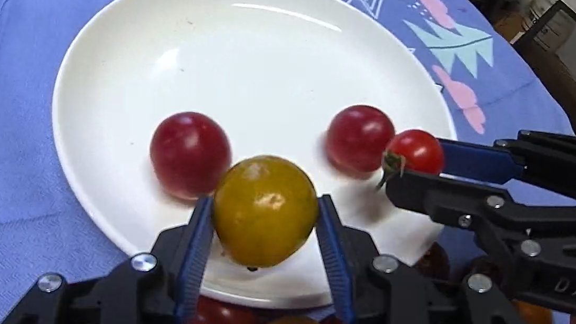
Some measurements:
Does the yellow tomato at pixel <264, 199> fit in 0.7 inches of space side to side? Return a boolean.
False

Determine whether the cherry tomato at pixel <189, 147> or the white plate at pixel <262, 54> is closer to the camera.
cherry tomato

